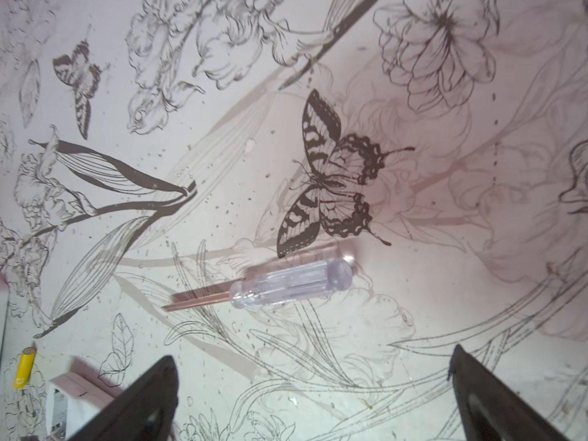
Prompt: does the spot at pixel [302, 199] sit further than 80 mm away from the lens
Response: Yes.

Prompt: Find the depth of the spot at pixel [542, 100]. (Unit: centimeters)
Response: 10.6 cm.

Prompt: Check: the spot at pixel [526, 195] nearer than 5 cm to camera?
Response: No.

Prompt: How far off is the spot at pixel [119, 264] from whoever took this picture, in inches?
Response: 9.7 in.

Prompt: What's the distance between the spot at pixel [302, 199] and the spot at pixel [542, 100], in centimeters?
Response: 11.7 cm.

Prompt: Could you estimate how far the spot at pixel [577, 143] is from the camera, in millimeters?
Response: 101 mm.

